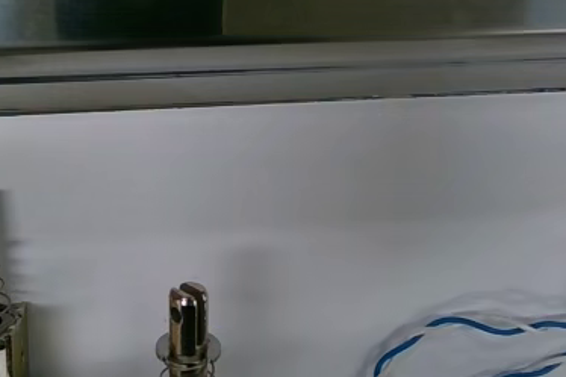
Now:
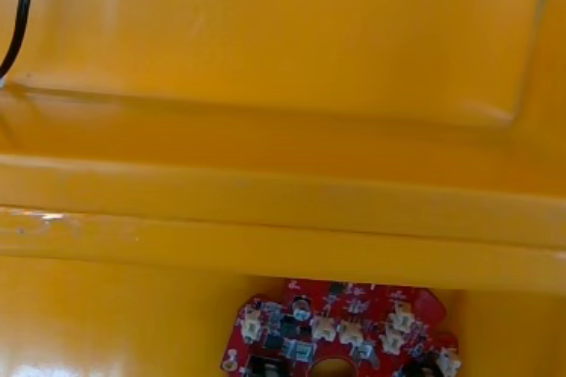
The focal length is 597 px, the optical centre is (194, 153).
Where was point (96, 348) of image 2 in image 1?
out of view
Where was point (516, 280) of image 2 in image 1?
out of view
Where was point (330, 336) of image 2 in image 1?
out of view
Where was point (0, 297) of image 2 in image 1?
out of view
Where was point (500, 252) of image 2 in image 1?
out of view
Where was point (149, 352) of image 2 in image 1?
out of view
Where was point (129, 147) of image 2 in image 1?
out of view
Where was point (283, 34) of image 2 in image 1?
out of view
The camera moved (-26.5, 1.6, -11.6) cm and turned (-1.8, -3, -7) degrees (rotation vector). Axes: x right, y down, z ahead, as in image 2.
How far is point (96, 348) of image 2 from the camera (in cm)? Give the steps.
Match in image 1: out of view, so can't triangulate
Depth ≈ 24.5 cm
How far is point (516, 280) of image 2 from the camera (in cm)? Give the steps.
Match in image 1: out of view, so can't triangulate
Depth ≈ 16.9 cm
